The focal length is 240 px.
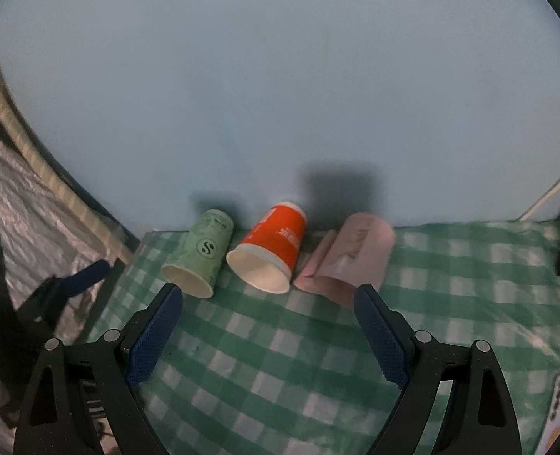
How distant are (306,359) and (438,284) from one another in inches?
6.73

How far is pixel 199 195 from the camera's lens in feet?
1.259

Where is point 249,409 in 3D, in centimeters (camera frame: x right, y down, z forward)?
(-3.2, 21.0, 21.4)

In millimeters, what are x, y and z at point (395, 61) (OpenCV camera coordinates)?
(99, -139, 147)

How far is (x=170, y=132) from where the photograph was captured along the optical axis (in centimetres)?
27.6

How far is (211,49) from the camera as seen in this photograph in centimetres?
17.4

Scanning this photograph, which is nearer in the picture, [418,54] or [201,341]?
[418,54]

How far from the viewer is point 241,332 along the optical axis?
28.3 centimetres

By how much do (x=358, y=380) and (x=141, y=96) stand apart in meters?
0.414

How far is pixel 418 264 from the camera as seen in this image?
0.814 feet

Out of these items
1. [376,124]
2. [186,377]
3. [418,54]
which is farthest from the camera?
[186,377]

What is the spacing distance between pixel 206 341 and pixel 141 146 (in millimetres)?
307

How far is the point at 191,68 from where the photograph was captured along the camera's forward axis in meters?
0.194

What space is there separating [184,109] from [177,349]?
32.8 cm

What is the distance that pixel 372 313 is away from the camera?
90 mm

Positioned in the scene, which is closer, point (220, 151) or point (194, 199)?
point (220, 151)

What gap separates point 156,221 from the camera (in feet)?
1.679

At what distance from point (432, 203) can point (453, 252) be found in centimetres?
7.0

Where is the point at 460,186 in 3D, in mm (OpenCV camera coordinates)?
(222, -49, 228)

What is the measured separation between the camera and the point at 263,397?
0.220 metres

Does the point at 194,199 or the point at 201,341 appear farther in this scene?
the point at 194,199

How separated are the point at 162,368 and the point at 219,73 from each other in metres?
0.396

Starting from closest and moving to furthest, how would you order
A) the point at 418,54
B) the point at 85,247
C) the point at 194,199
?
the point at 418,54, the point at 194,199, the point at 85,247
